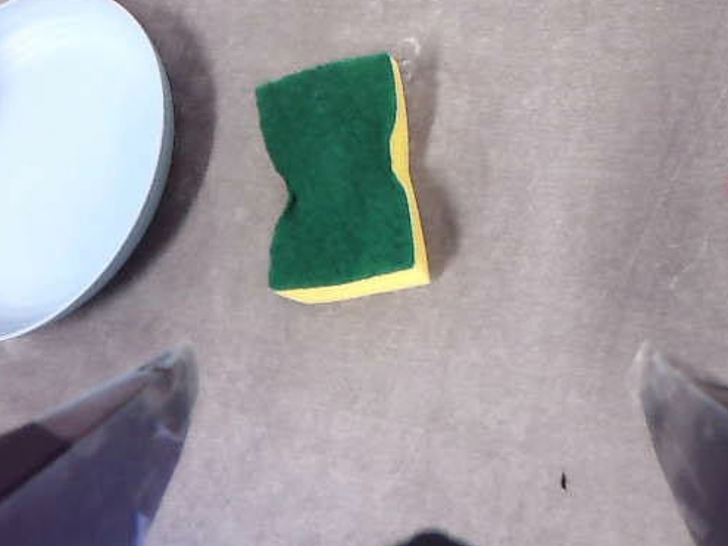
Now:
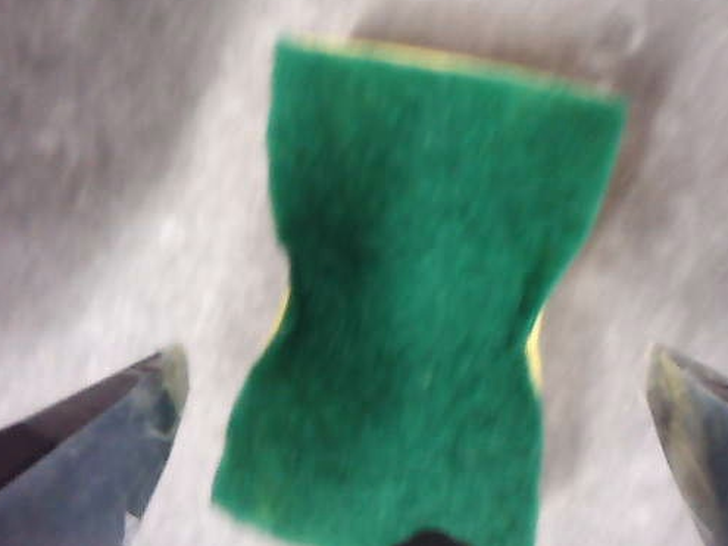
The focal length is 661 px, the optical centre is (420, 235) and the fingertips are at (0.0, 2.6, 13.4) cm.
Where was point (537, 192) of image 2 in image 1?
[364, 94]
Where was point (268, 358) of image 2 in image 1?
[282, 215]
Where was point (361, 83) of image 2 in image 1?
[287, 85]
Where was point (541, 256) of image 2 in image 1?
[378, 121]
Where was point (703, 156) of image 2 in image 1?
[463, 80]
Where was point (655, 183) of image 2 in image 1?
[446, 100]
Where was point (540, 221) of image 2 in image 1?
[370, 108]
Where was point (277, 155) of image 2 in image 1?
[265, 132]
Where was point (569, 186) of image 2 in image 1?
[378, 89]
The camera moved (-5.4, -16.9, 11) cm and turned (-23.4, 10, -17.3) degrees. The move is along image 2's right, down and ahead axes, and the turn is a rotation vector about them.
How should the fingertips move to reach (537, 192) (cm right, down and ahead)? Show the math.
Same point in image 1: (364, 94)
Lens distortion: small
Without the rotation = (364, 94) rotated by (23.4, -10, 17.3) degrees = (324, -275)
Shift in y = -275 - 192 = -467 px
Pixels from centre = -275 - 235 = -510 px
Depth = (focal length * move down - pixels from centre * move ahead) / shift = (661 * (-16.9) - (-510) * 11) / (-467) = (-11170.9 - (-5610)) / (-467) = -5560.9 / (-467) = 11.9 cm
Right of the camera = (x - centre x) * depth / focal length = (537 - 420) * 11.9 / 661 = 2.1 cm
Down from the camera = (y - centre y) * depth / focal length = (192 - 235) * 11.9 / 661 = -0.8 cm
From the fingertips = (right, down, depth) - fingertips = (2.1, -0.8, 11.9) - (0.0, 2.6, 13.4) = (2.1, -3.4, -1.5) cm
Between the fingers? no
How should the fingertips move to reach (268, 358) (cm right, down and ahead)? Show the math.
Same point in image 1: (282, 215)
Lens distortion: small
Without the rotation = (282, 215) rotated by (23.4, -10, 17.3) degrees = (191, -151)
Shift in y = -151 - 358 = -509 px
Pixels from centre = -151 - 235 = -386 px
Depth = (focal length * move down - pixels from centre * move ahead) / shift = (661 * (-16.9) - (-386) * 11) / (-509) = (-11170.9 - (-4246)) / (-509) = -6924.9 / (-509) = 13.6 cm
Right of the camera = (x - centre x) * depth / focal length = (268 - 420) * 13.6 / 661 = -3.1 cm
Down from the camera = (y - centre y) * depth / focal length = (358 - 235) * 13.6 / 661 = 2.5 cm
From the fingertips = (right, down, depth) - fingertips = (-3.1, 2.5, 13.6) - (0.0, 2.6, 13.4) = (-3.1, -0.1, 0.2) cm
Between the fingers? maybe
